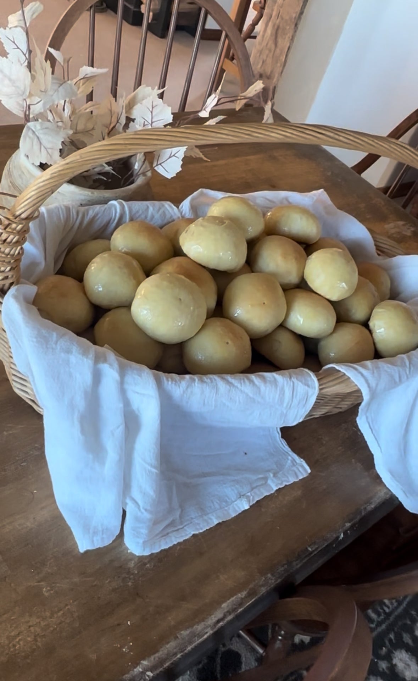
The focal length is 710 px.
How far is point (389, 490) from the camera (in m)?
0.74
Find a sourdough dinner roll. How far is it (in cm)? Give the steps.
Location: (169, 308)
Edge pixels: (135, 297), (204, 319)
Size in the image = sqrt((204 - 135)^2 + (319 - 297)^2) = 72 px
Actual size ≈ 6.8 cm
Depth = focal length * actual size / size in the image = 710 * 6.8 / 72 = 67.1 cm
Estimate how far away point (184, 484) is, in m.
0.67
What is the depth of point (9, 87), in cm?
68.4
